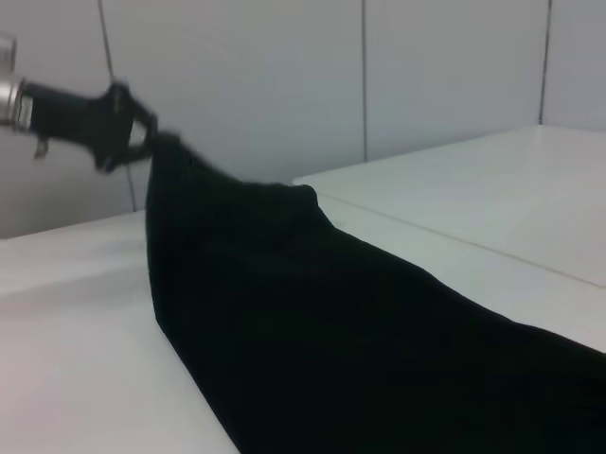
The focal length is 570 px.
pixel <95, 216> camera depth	84.6 centimeters
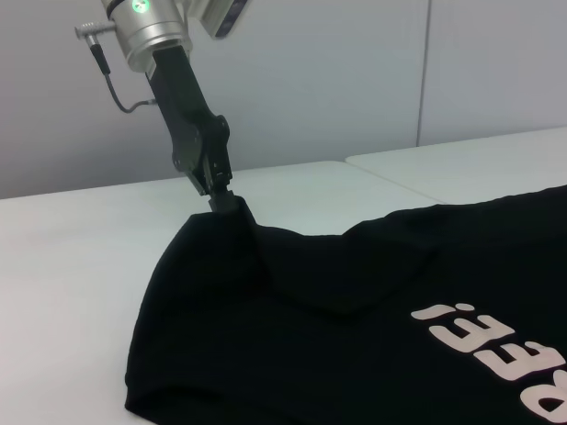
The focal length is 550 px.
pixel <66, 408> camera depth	33.0 centimeters
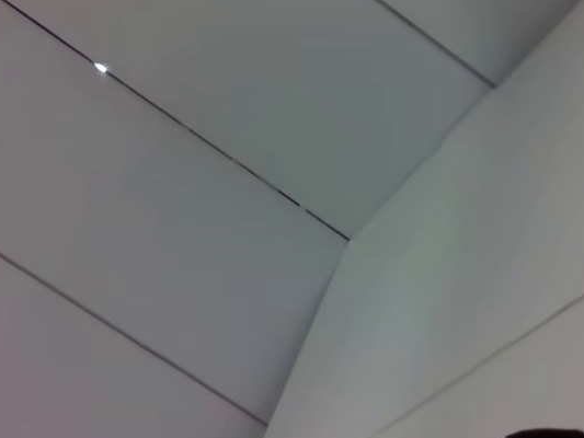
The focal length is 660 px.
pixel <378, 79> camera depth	100.3 centimeters
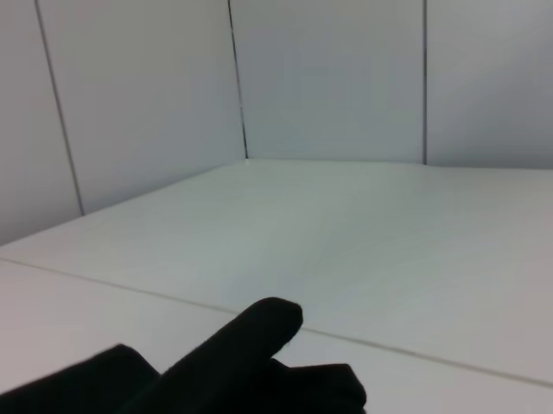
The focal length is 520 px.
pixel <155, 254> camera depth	64.9 centimeters
